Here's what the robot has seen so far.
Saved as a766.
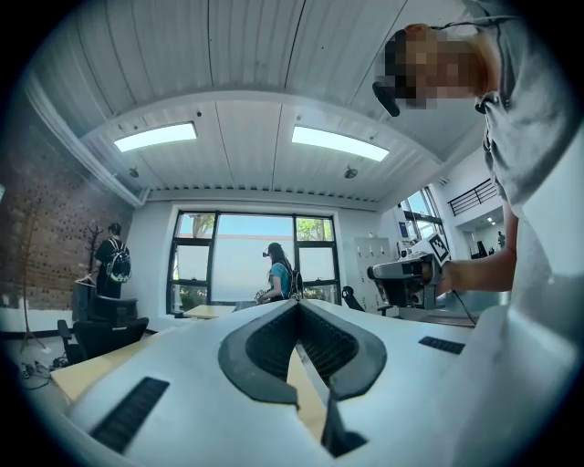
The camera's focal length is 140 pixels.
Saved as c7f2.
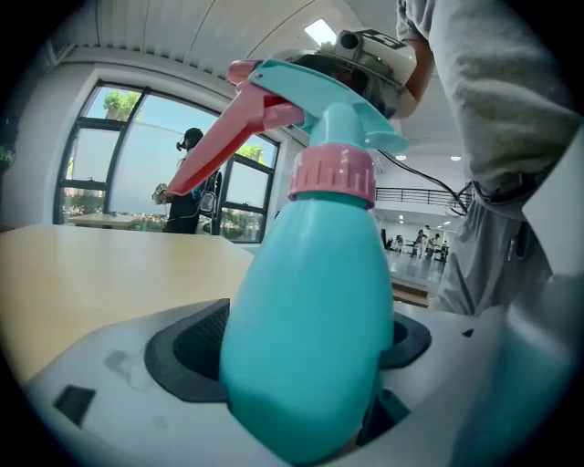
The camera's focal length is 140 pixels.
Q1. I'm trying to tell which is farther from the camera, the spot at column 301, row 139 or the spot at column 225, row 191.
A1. The spot at column 301, row 139

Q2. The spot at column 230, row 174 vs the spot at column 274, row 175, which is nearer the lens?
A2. The spot at column 230, row 174

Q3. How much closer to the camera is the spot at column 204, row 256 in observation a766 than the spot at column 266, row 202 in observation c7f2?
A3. 0.43 m

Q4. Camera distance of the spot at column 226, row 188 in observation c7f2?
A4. 1.91 m

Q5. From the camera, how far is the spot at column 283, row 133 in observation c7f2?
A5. 2.06 m

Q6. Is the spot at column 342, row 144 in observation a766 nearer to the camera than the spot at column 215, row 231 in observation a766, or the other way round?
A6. The spot at column 342, row 144 in observation a766

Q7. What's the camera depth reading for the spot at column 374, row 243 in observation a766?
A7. 2.29 m

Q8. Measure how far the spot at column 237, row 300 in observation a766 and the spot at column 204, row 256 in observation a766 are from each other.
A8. 0.91 m

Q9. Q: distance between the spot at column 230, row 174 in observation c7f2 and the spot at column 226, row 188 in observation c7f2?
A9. 0.22 m

